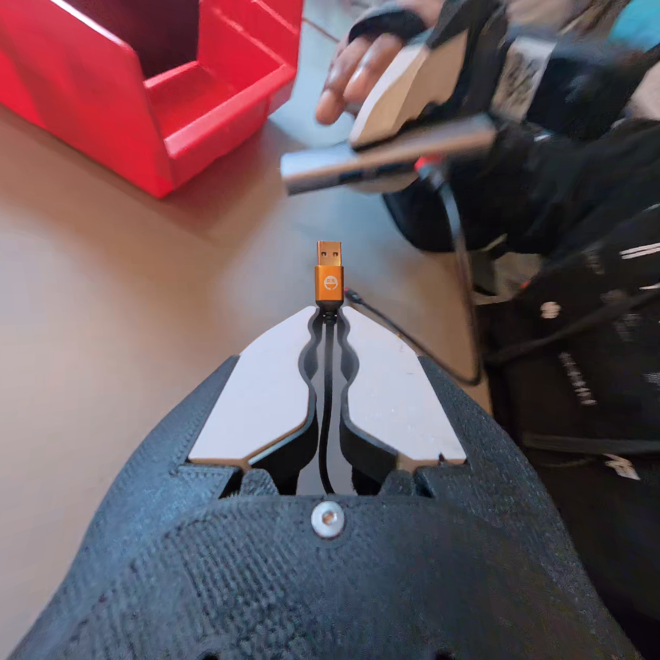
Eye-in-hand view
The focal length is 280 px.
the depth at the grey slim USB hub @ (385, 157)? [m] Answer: 0.143 m from the camera.
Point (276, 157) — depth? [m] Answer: Roughly 0.299 m.
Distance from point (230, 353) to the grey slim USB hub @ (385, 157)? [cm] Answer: About 15.7 cm, straight-line.
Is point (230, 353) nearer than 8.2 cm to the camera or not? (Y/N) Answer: N.
